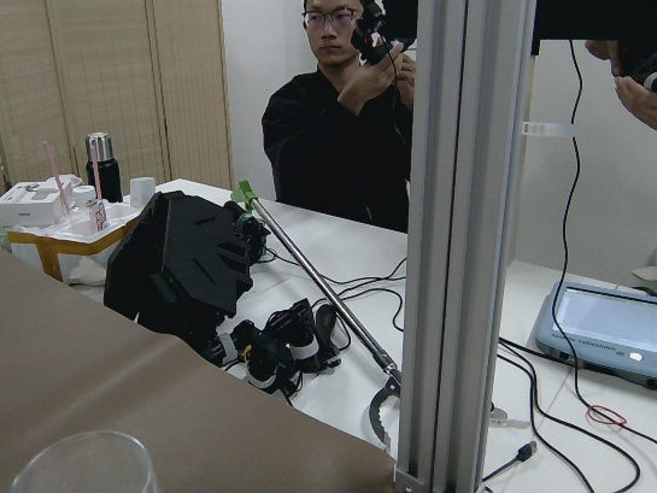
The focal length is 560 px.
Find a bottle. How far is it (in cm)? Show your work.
Pixel: (109, 174)
Opposite edges: (87, 170), (117, 165)
Size in pixels = √((117 − 87)² + (170 − 165)²) = 30 px
Physical size ≈ 6.5 cm
Distance = focal length × physical size / size in pixels = 560 × 6.5 / 30 = 121.3 cm
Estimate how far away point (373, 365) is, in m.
0.81
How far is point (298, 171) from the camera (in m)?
1.42
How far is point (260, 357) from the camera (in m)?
0.69
